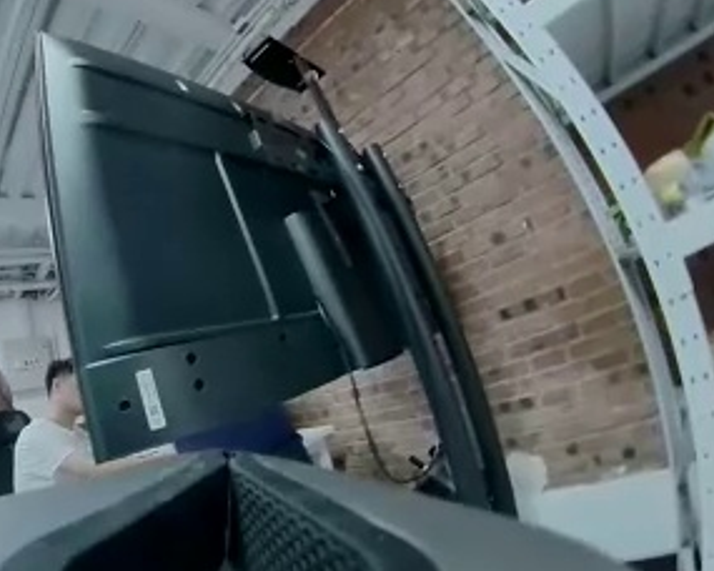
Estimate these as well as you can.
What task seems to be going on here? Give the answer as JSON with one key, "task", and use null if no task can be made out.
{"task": null}

Which is the closer of the two, the spot at (x=269, y=424) or the screen @ (x=176, y=254)?
The screen @ (x=176, y=254)

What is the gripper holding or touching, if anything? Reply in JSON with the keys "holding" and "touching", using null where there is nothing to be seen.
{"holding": null, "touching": null}

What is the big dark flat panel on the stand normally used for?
Showing video or other images

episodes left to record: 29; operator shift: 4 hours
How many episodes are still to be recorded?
29 episodes

